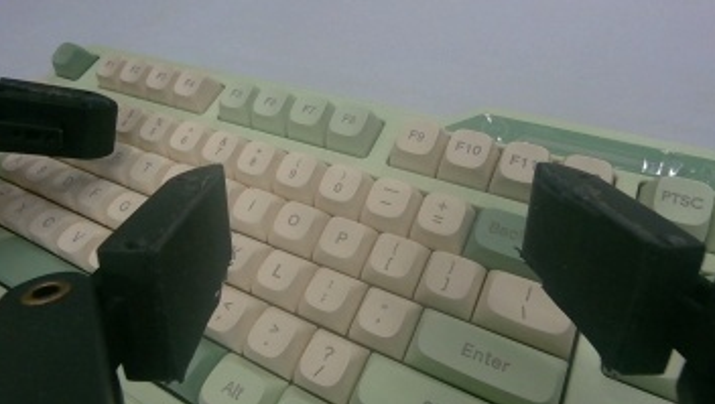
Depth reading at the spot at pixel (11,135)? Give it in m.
0.157 metres
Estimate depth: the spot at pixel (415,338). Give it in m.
0.127 metres
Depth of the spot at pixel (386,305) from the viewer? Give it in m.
0.133 metres
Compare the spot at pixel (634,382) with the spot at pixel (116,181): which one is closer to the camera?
the spot at pixel (634,382)
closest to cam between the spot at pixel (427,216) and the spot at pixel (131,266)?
the spot at pixel (131,266)
